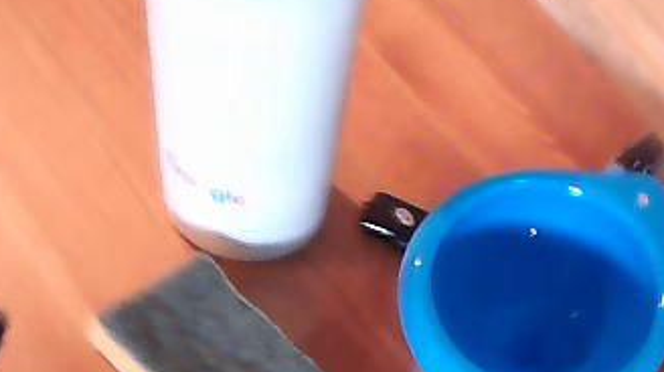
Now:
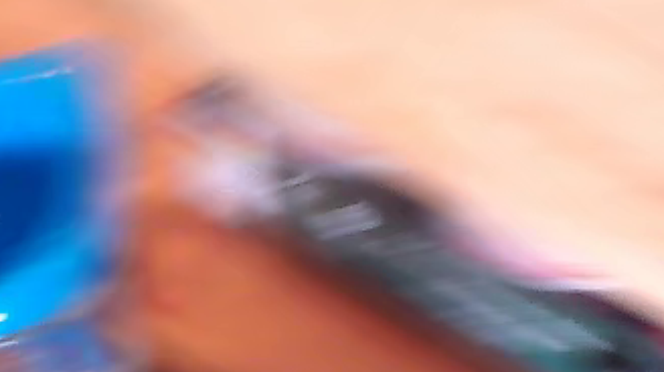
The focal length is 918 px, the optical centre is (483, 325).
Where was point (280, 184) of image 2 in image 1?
hidden
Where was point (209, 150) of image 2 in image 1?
hidden
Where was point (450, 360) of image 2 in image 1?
out of view
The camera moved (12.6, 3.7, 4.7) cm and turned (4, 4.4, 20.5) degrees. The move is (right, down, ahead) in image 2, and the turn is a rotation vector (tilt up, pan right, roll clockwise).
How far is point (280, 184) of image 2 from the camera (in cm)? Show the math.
In image 1: hidden, so can't triangulate
Depth by eye ≈ 38.9 cm
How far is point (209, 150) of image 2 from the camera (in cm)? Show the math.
In image 1: hidden, so can't triangulate
Depth by eye ≈ 40.3 cm
